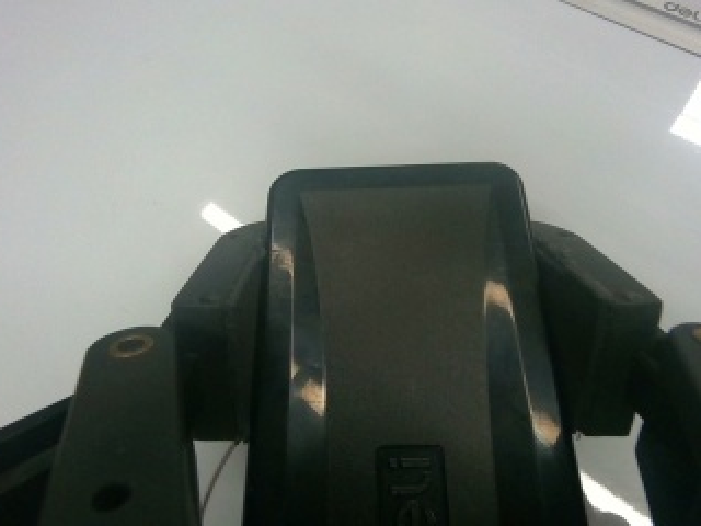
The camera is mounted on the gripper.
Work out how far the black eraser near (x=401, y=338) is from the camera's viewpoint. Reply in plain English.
In this image, the depth of the black eraser near (x=401, y=338) is roughly 78 mm.
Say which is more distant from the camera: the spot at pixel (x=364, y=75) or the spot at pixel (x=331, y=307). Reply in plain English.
Given the spot at pixel (x=364, y=75) and the spot at pixel (x=331, y=307), the farther one from the lens is the spot at pixel (x=364, y=75).
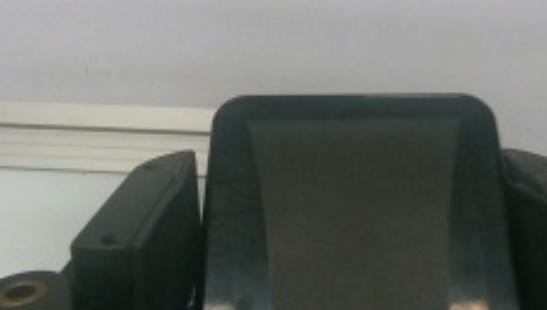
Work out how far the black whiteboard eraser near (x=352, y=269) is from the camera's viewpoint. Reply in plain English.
In this image, the depth of the black whiteboard eraser near (x=352, y=269) is roughly 77 mm.
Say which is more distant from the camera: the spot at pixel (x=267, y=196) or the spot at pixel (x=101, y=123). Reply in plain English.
Given the spot at pixel (x=267, y=196) and the spot at pixel (x=101, y=123), the farther one from the lens is the spot at pixel (x=101, y=123).
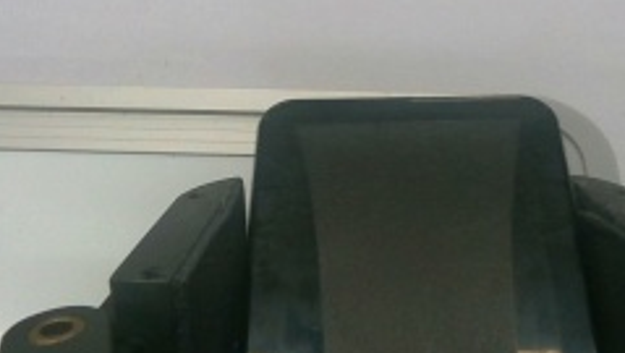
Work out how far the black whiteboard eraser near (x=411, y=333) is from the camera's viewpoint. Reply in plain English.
In this image, the depth of the black whiteboard eraser near (x=411, y=333) is roughly 74 mm.
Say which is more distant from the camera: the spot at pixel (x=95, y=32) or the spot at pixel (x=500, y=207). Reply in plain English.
Given the spot at pixel (x=95, y=32) and the spot at pixel (x=500, y=207), the farther one from the lens is the spot at pixel (x=95, y=32).
